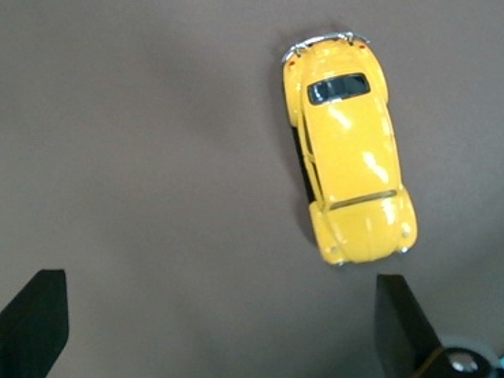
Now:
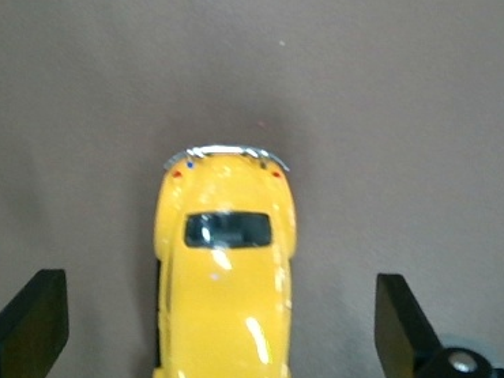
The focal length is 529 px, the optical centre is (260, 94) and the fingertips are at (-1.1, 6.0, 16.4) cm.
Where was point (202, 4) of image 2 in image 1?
out of view
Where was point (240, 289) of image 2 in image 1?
[354, 124]
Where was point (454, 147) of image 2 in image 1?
out of view
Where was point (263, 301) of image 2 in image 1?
[373, 130]
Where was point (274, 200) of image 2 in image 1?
[364, 63]
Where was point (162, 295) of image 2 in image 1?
[303, 145]
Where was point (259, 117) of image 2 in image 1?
[340, 10]
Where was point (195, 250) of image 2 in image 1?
[318, 106]
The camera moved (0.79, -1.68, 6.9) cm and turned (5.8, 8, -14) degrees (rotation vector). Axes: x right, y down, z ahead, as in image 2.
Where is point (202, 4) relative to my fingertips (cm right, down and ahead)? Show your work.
Same point in image 1: out of view, so can't triangulate
Depth by eye ≈ 18.5 cm
Right of the camera = (x − centre x) × depth ÷ focal length = (202 − 260) × 18.5 ÷ 529 = -2.0 cm
Down from the camera = (y − centre y) × depth ÷ focal length = (4 − 94) × 18.5 ÷ 529 = -3.1 cm
From the fingertips = (right, down, depth) − fingertips = (-2.0, -3.1, 18.5) − (-1.1, 6.0, 16.4) = (-0.9, -9.1, 2.1) cm
Between the fingers? no
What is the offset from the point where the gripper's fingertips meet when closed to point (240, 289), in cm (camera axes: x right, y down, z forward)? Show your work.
Same point in image 1: (354, 124)
Lens distortion: small
Corrected for the turn = (354, 124) rotated by (-5.8, -8, 14) degrees = (264, 190)
Parallax in y = 190 − 289 = -99 px
Pixels from centre = 190 − 94 = 96 px
Depth = (focal length × move down − pixels from centre × move ahead) ÷ parallax = (529 × (-1.68) − 96 × 6.9) ÷ (-99) = (-888.72 − 662.4) ÷ (-99) = -1551.12 ÷ (-99) = 15.7 cm
Right of the camera = (x − centre x) × depth ÷ focal length = (240 − 260) × 15.7 ÷ 529 = -0.6 cm
Down from the camera = (y − centre y) × depth ÷ focal length = (289 − 94) × 15.7 ÷ 529 = 5.8 cm
From the fingertips = (right, down, depth) − fingertips = (-0.6, 5.8, 15.7) − (-1.1, 6.0, 16.4) = (0.5, -0.2, -0.7) cm
Between the fingers? yes
